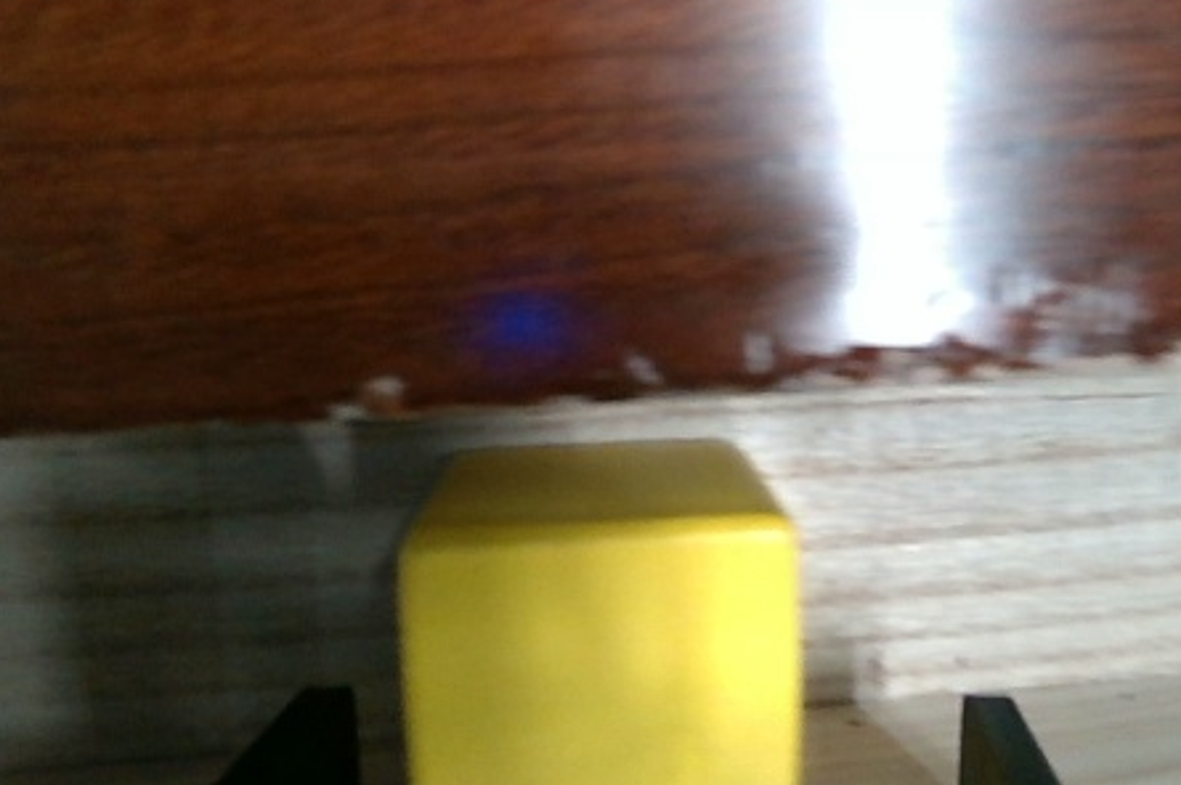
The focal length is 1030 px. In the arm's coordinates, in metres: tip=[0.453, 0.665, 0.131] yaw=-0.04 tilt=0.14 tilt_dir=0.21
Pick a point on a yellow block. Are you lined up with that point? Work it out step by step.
Yellow block: at (601, 666)
Going straight down, the gripper lands at: (668, 719)
Gap right in the image ~ -0.011 m
Gap up in the image ~ 0.025 m
Image right, in the arm's axes = (cos(yaw), sin(yaw)) = (cos(-0.04), sin(-0.04)) = (0.999, -0.040)
Image up, in the arm's axes = (-sin(yaw), cos(yaw)) = (0.040, 0.999)
Move = gap right * image right + gap up * image up = -0.011 * (0.999, -0.040) + 0.025 * (0.040, 0.999) = (-0.010, 0.025) m
Target = tip + move = (0.453, 0.665) + (-0.010, 0.025) = (0.443, 0.690) m
Length of the move = sqrt((-0.010)**2 + 0.025**2) = 0.027 m
Lined up (within 0.02 m)? 0.027 >= 0.02, so no
